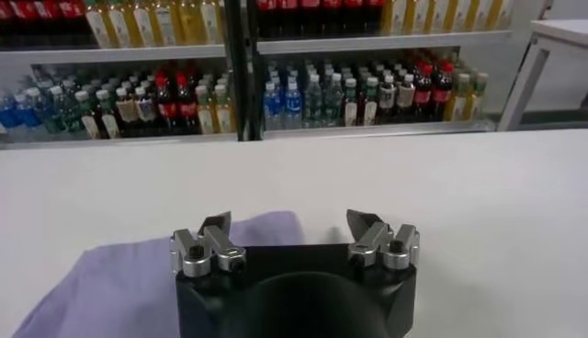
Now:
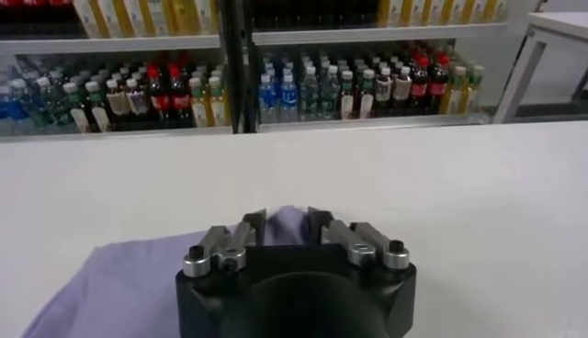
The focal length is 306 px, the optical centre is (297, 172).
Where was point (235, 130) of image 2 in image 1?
[240, 137]
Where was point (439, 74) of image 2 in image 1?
[443, 82]
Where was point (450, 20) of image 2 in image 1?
[453, 28]
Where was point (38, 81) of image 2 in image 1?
[51, 89]
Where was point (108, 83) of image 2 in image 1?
[118, 91]
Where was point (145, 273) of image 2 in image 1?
[140, 275]
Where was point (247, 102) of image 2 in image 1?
[252, 109]
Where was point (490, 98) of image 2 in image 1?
[494, 105]
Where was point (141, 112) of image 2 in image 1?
[148, 119]
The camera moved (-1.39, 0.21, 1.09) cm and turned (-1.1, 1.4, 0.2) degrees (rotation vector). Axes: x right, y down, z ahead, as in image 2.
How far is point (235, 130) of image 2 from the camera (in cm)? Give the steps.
Same point in image 1: (240, 137)
Lens distortion: small
With the camera's turn undone = (240, 137) rotated by (1.1, -1.4, -0.2) degrees = (232, 131)
Shift in x = 232 - 235 = -3 px, too small to triangulate
Depth ≈ 108.0 cm
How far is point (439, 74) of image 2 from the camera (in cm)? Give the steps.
Same point in image 1: (443, 82)
Lens distortion: small
With the camera's turn undone = (443, 82) rotated by (1.1, -1.4, -0.2) degrees = (434, 76)
Shift in x = 434 - 439 = -5 px, too small to triangulate
Depth ≈ 111.7 cm
